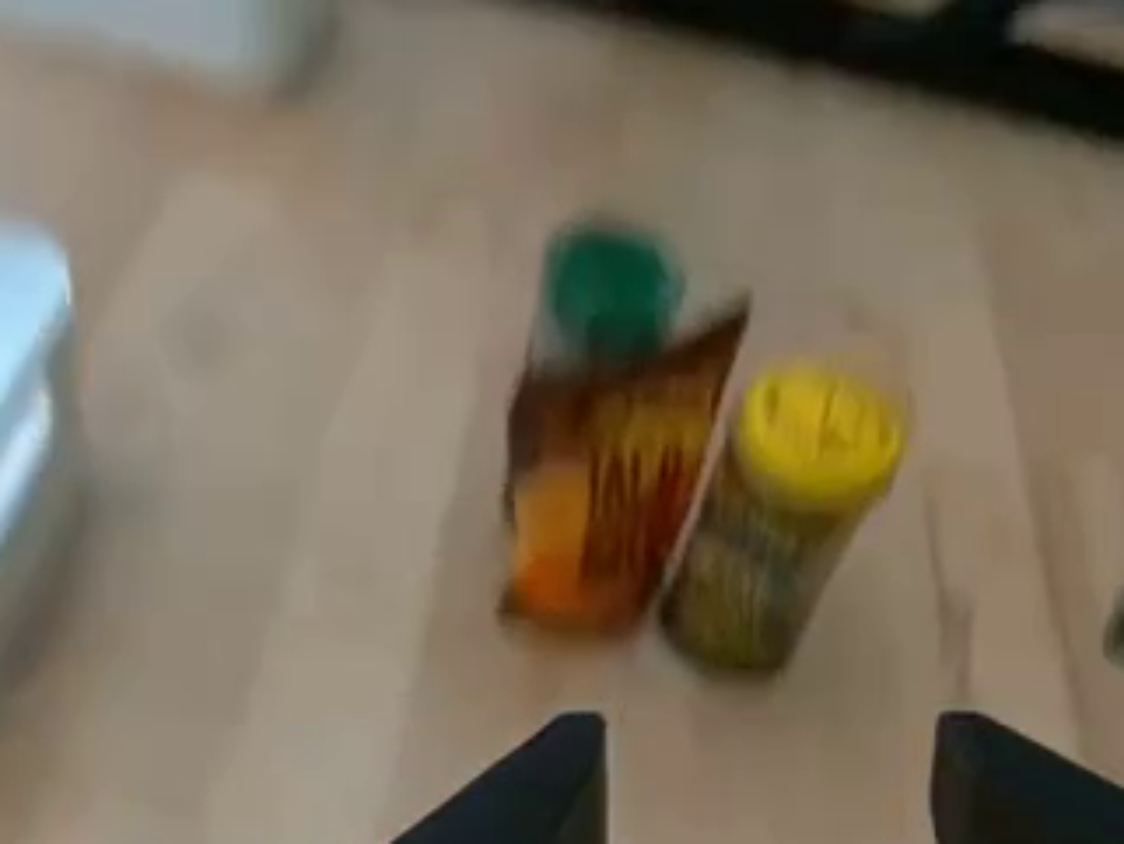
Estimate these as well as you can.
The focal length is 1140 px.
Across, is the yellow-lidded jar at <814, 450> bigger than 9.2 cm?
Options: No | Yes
No
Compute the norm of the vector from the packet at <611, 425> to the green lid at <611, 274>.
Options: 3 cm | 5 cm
5 cm
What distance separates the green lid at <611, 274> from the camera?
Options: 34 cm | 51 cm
34 cm
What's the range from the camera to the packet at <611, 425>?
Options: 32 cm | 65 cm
32 cm
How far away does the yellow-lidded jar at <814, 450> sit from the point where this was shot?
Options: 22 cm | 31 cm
31 cm
